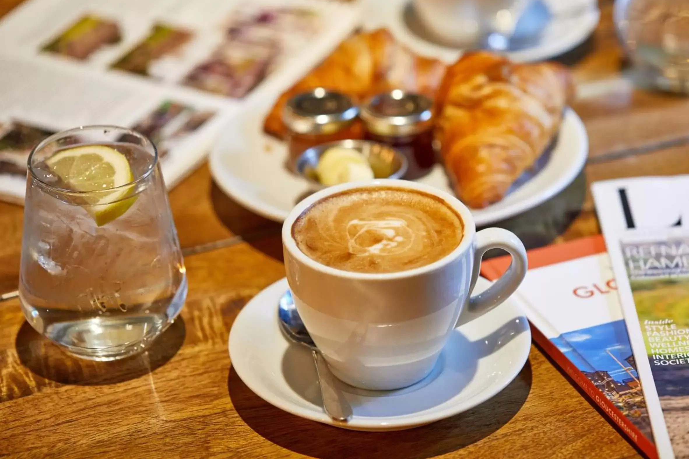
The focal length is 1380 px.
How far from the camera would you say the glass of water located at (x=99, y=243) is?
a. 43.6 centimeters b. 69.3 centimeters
b.
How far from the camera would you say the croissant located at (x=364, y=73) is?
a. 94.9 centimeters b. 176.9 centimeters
a.
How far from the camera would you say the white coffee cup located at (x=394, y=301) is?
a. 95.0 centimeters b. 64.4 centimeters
b.
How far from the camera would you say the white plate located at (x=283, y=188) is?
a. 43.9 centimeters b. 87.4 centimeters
b.
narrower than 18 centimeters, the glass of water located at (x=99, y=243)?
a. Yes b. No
a.
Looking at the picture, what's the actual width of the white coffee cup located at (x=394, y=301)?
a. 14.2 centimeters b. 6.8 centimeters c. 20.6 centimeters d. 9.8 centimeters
d.
